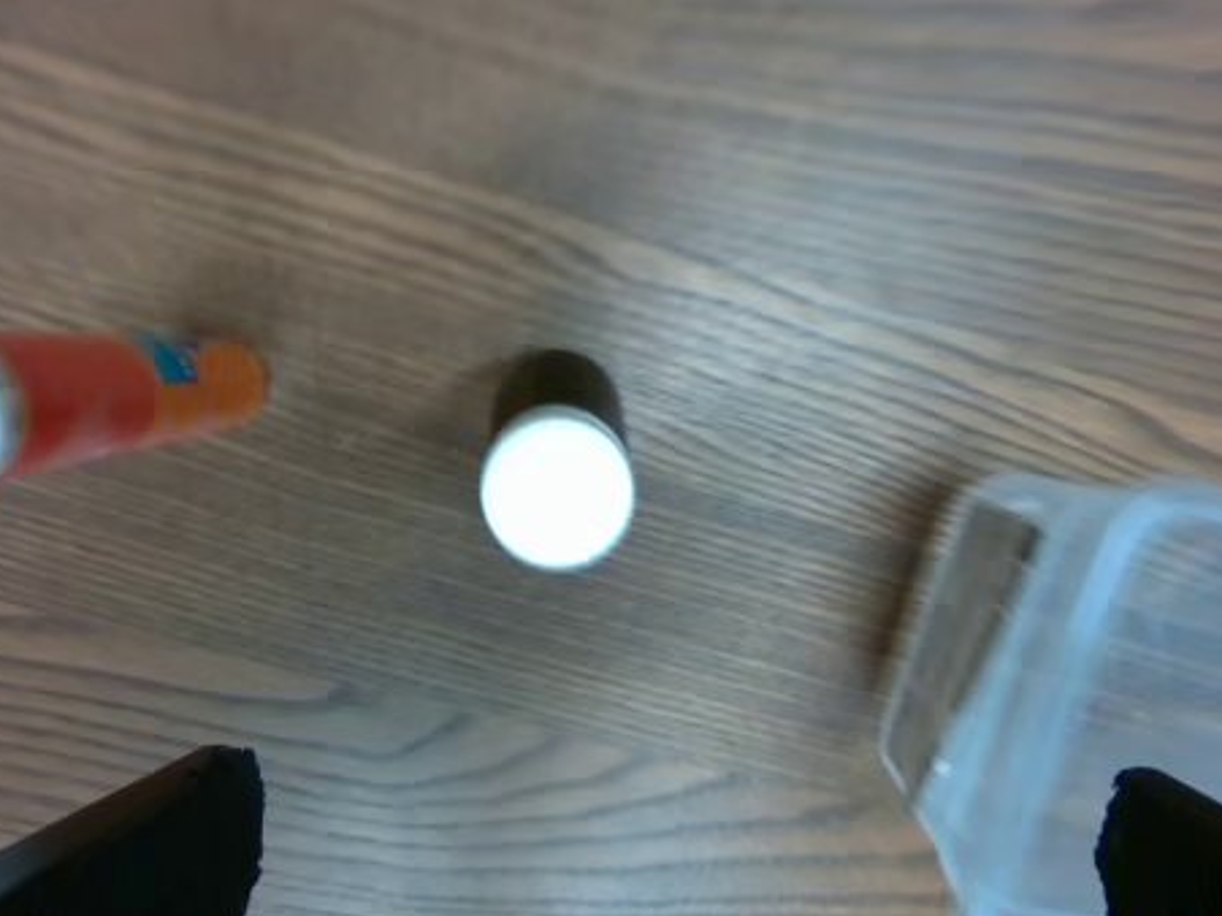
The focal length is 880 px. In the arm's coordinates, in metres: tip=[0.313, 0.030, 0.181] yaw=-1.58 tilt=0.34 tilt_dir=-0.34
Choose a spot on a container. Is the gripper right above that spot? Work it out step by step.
Container: at (1166, 624)
Going straight down, the gripper lands at: (607, 514)
Offset right in the picture ≈ 0.196 m
Offset up in the picture ≈ -0.040 m
Picture right, in the arm's axes = (cos(yaw), sin(yaw)) = (cos(-1.58), sin(-1.58)) = (-0.009, -1.000)
Picture up, in the arm's axes = (-sin(yaw), cos(yaw)) = (1.000, -0.009)
Move = offset right × picture right + offset up × picture up = 0.196 × (-0.009, -1.000) + (-0.040) × (1.000, -0.009) = (-0.042, -0.196) m
New position = tip + move = (0.313, 0.030) + (-0.042, -0.196) = (0.271, -0.166) m
Distance to move = √((-0.042)² + (-0.196)²) = 0.200 m
Lined up (within 0.02 m)? 0.200 ≥ 0.02, so no
